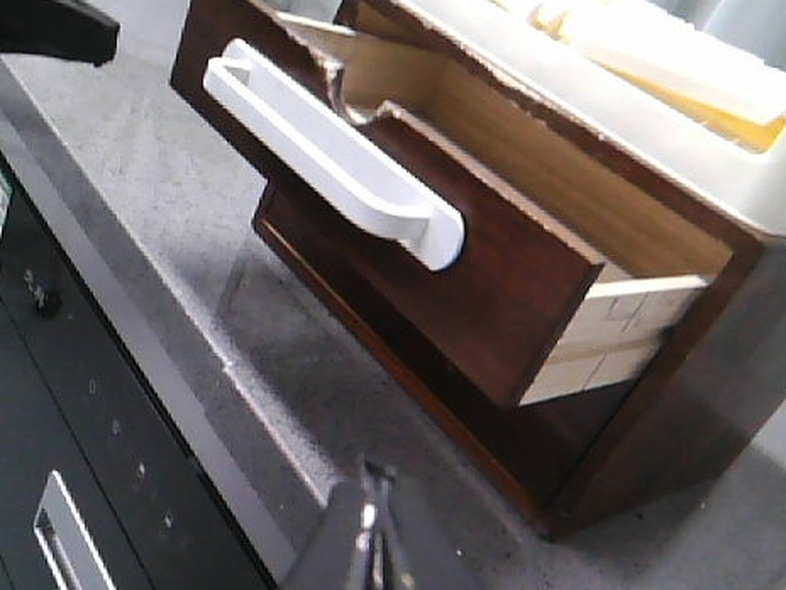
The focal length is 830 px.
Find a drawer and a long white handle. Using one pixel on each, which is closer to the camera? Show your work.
Drawer: pixel (586, 255), depth ≈ 32.4 cm
Long white handle: pixel (361, 180), depth ≈ 40.2 cm
Depths: 32.4 < 40.2
Answer: drawer
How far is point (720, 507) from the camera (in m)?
0.61
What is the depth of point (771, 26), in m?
0.90
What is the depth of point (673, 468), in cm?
55.1
